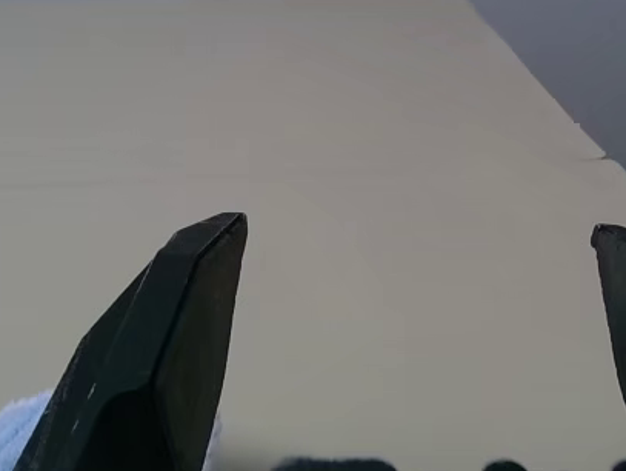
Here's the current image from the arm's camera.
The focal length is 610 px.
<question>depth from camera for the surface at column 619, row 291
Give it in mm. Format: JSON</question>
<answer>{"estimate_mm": 106}</answer>
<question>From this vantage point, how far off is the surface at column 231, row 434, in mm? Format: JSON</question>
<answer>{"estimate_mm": 261}</answer>
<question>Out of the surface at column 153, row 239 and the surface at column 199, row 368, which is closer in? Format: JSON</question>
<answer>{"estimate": "surface at column 199, row 368"}</answer>
